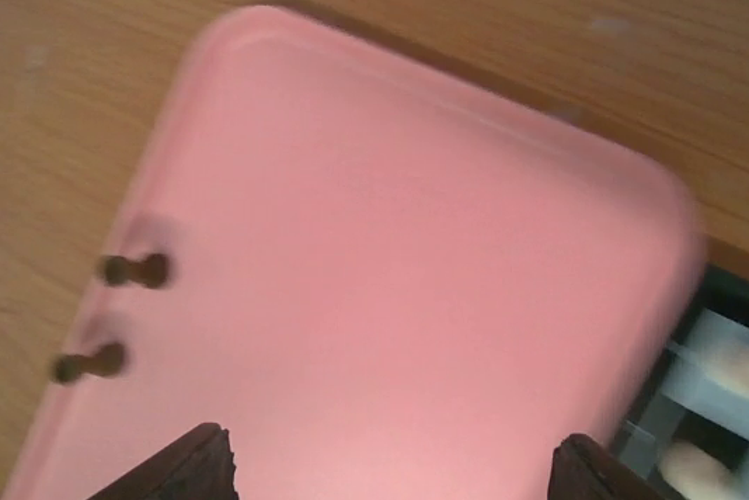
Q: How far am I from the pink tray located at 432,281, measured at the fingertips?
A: About 12.9 cm.
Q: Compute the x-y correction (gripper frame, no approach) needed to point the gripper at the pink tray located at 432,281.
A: Right 1.3 cm / down 2.9 cm.
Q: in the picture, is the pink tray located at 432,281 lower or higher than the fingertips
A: Higher.
